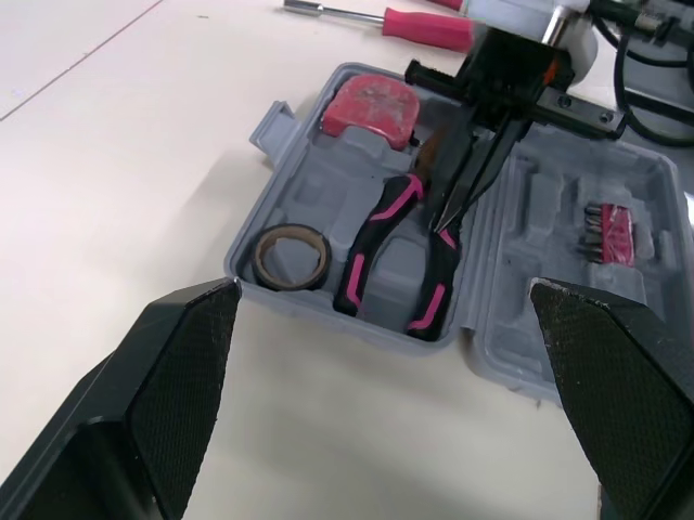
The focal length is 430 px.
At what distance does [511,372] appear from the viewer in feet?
0.635

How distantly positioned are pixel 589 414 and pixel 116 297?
21.7cm

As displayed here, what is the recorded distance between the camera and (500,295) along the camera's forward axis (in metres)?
0.233

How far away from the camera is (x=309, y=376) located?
0.668 feet

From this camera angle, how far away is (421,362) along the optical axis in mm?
213

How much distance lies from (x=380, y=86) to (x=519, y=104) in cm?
11.8

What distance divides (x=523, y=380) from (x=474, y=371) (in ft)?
0.083

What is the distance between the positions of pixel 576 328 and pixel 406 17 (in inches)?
13.96

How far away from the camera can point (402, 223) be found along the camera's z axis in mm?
255

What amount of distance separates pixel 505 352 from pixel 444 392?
0.116ft

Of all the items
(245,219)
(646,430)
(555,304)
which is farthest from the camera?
(245,219)

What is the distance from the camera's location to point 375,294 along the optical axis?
8.99 inches

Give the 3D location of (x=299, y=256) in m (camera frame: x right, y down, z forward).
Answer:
(-0.027, 0.000, 0.233)

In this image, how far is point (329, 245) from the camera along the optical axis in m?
0.236

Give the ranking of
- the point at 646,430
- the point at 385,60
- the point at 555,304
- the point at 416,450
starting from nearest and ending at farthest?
the point at 646,430 < the point at 555,304 < the point at 416,450 < the point at 385,60

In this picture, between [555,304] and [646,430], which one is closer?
[646,430]

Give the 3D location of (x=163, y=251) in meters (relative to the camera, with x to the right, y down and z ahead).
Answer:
(-0.103, -0.003, 0.235)

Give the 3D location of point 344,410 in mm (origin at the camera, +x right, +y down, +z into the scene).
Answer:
(-2, 71, 197)

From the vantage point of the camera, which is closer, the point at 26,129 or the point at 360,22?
the point at 26,129

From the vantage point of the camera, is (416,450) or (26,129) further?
(26,129)

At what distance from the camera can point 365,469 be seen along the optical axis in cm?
18.4

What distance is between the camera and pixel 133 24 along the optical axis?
1.187 ft

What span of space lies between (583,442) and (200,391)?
7.3 centimetres
